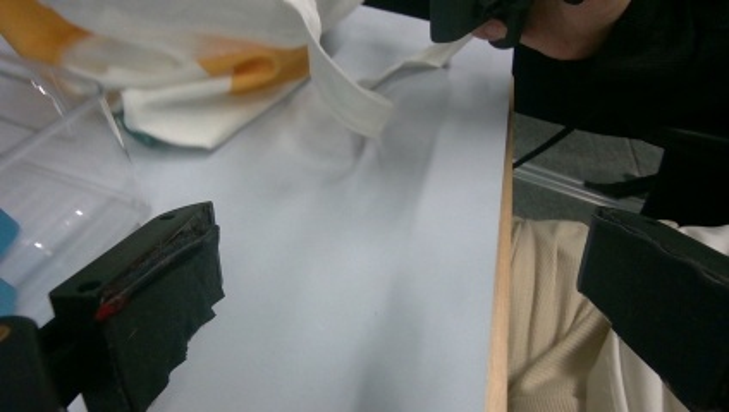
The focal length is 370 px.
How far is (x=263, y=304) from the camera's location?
0.603 ft

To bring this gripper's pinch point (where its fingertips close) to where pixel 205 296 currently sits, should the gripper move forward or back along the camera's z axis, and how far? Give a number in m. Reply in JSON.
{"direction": "back", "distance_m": 0.035}

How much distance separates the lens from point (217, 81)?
0.767 feet

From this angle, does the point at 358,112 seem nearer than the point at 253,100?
Yes

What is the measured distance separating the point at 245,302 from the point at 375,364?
0.229 ft

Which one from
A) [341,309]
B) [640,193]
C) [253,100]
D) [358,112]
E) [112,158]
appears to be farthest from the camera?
[640,193]

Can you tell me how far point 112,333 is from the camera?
0.056 metres

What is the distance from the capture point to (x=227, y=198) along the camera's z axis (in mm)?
224

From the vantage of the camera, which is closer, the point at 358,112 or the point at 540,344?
the point at 358,112

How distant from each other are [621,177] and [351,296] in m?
1.354

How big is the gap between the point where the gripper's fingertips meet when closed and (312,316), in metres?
0.091

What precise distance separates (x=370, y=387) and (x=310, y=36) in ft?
0.560

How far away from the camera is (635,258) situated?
76mm

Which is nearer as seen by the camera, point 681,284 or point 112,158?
point 681,284

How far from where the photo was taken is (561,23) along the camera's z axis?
238 mm

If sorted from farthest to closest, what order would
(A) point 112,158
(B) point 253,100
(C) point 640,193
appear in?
(C) point 640,193 → (B) point 253,100 → (A) point 112,158

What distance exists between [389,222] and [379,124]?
0.194 ft

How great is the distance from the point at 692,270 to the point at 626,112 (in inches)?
11.49

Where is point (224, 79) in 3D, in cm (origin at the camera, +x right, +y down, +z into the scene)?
(-8.9, -8.0, 23.6)

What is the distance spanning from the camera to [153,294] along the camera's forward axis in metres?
0.064

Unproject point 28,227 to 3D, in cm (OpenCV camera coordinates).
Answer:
(-17.6, 1.1, 19.3)

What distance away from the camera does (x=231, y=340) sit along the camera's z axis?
0.170m

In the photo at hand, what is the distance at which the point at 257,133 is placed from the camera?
266mm

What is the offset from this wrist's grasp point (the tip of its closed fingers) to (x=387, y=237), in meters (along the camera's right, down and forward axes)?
(0.004, 0.011, 0.108)

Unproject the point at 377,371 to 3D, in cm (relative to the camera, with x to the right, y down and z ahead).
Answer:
(0.6, 7.6, 17.1)

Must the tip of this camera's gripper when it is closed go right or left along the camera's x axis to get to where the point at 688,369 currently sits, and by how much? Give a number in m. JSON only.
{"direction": "right", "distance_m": 0.049}

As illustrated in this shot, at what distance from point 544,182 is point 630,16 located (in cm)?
104.2
